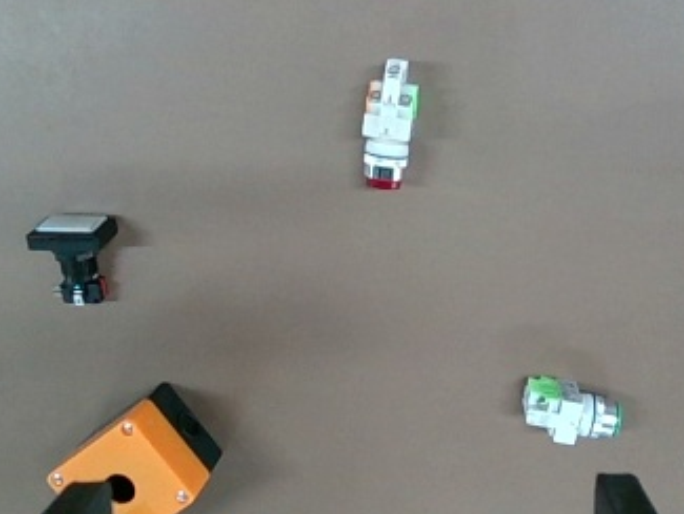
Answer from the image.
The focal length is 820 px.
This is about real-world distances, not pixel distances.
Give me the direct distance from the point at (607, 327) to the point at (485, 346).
0.085 m
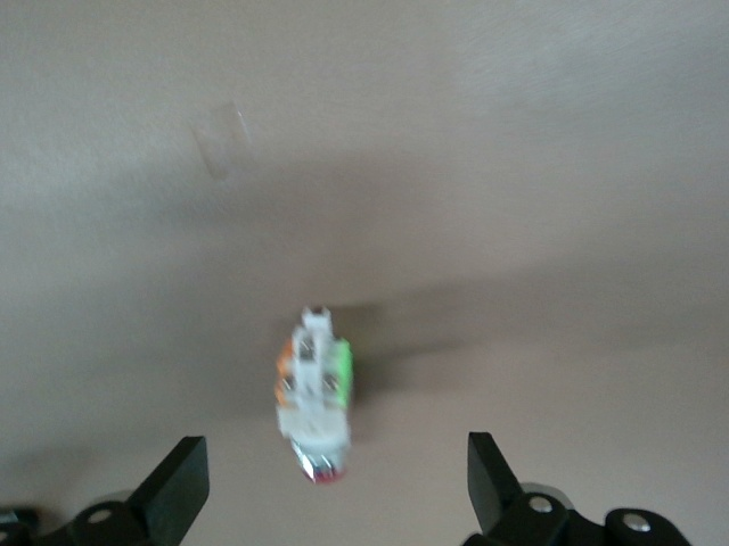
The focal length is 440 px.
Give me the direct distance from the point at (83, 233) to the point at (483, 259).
0.194 m
